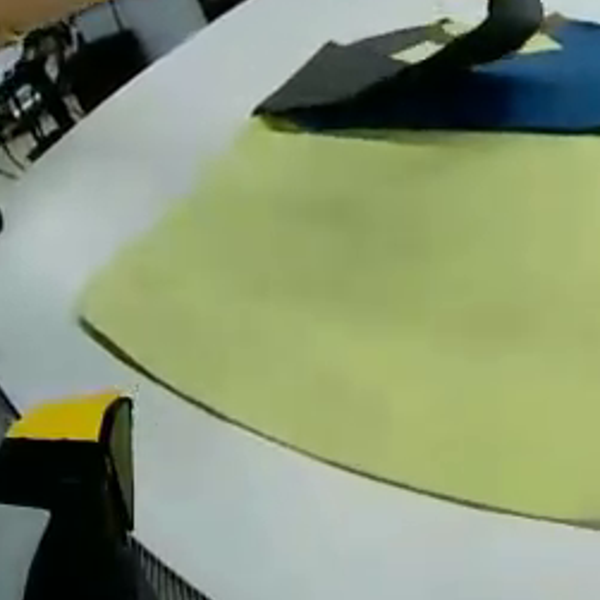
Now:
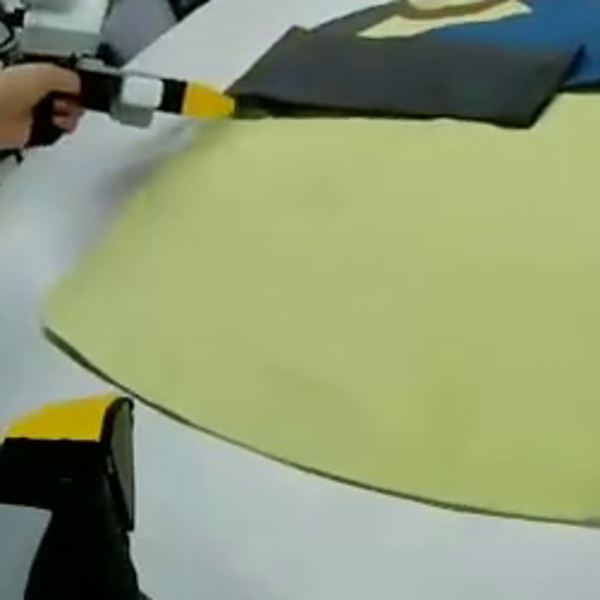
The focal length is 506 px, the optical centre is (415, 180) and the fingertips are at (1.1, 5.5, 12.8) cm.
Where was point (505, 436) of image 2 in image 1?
[514, 444]
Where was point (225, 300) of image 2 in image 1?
[260, 303]
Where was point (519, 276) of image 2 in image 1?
[536, 299]
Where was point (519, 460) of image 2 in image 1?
[526, 465]
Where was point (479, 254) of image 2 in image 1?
[500, 277]
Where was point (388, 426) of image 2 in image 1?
[404, 428]
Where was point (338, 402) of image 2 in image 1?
[359, 403]
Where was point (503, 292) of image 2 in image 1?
[520, 313]
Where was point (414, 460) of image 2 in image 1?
[424, 458]
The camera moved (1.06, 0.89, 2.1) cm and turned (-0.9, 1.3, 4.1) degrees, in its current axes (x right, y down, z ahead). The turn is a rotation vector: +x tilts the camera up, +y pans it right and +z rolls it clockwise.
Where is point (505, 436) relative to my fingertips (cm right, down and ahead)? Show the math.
Same point in image 1: (514, 444)
Lens distortion: too large to triangulate
Depth by eye ≈ 15.3 cm
Right of the camera ≈ 3.0 cm
Down from the camera ≈ 8.7 cm
Offset = (right, down, depth) - fingertips = (3.0, 8.7, 15.3) - (1.1, 5.5, 12.8) = (1.9, 3.2, 2.5) cm
Is that point where the fingertips would close? no
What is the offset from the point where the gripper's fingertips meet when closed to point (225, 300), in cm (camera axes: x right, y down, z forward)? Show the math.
Same point in image 1: (260, 303)
Lens distortion: too large to triangulate
Depth by eye ≈ 24.0 cm
Right of the camera ≈ -9.7 cm
Down from the camera ≈ 6.1 cm
Offset = (right, down, depth) - fingertips = (-9.7, 6.1, 24.0) - (1.1, 5.5, 12.8) = (-10.8, 0.6, 11.2) cm
Is that point where the fingertips would close? no
